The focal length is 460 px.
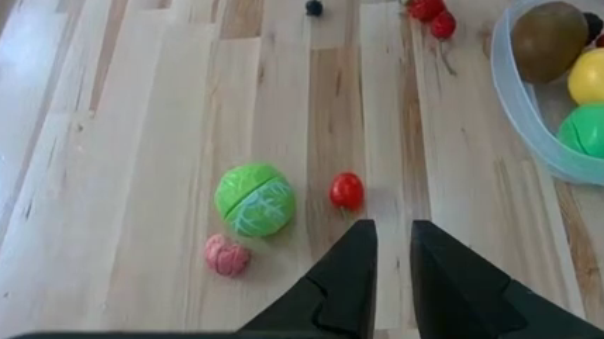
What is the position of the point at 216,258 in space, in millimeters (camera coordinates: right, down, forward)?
(-53, 56, 297)

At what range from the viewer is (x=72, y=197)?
0.355 meters

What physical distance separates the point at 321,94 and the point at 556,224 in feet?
0.635

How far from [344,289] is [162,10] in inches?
16.39

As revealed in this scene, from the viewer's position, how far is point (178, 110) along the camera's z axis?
0.375 metres

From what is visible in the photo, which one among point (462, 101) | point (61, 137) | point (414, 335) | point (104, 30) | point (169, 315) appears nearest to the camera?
point (414, 335)

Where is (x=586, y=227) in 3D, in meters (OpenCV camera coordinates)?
(0.184, 0.038, 0.273)

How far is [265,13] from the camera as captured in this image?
407 mm

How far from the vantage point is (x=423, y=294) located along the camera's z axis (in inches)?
3.58

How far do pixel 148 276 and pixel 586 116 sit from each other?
11.86 inches

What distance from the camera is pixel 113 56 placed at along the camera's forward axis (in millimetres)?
414

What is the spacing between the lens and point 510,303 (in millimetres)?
64

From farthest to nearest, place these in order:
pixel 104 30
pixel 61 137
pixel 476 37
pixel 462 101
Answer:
pixel 104 30 > pixel 61 137 > pixel 476 37 > pixel 462 101

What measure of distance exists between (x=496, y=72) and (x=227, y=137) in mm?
209

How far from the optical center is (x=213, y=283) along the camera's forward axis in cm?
30.5

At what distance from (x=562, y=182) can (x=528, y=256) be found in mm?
60

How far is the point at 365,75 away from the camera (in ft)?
1.175

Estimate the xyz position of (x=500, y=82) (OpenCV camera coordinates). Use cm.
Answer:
(14.7, -6.5, 32.1)

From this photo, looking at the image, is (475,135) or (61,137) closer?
(475,135)

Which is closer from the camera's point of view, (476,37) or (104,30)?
(476,37)

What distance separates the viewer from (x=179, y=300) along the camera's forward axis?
305mm

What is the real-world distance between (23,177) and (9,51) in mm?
141

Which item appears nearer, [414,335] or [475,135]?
[414,335]
